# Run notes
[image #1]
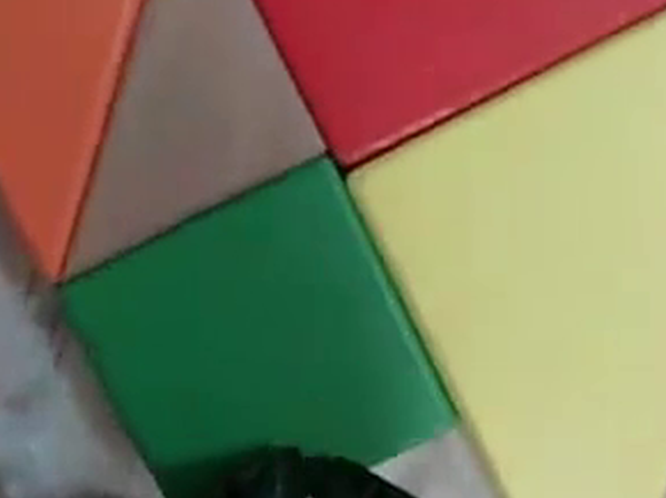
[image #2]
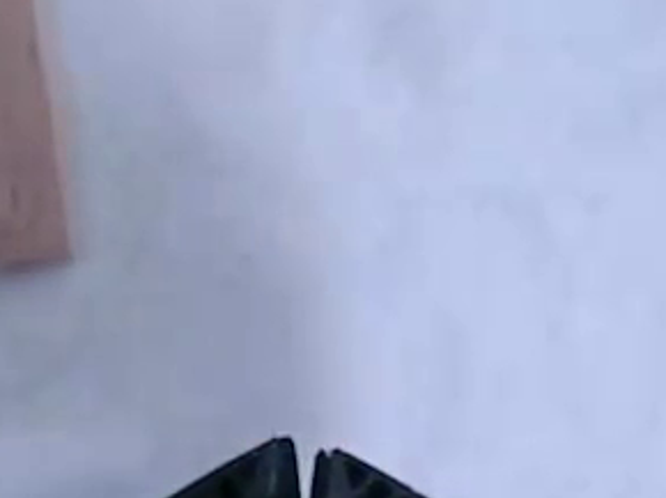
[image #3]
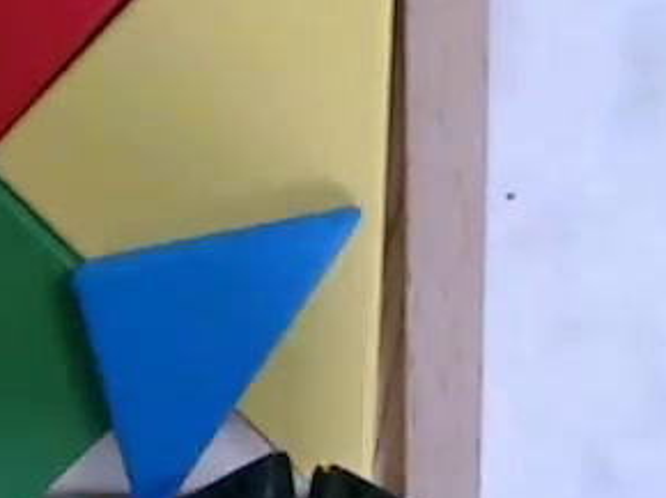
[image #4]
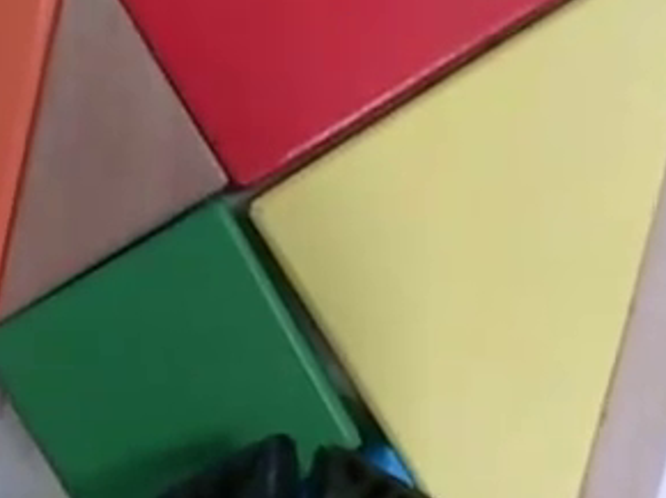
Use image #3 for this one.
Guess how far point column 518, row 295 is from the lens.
Roughly 131 millimeters

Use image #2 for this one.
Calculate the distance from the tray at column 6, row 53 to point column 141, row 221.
Roughly 23 millimeters

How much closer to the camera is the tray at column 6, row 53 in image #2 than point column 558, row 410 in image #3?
24 millimeters

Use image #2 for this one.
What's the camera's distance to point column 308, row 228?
Roughly 120 millimeters

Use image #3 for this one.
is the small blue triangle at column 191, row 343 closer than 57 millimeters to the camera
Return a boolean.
False

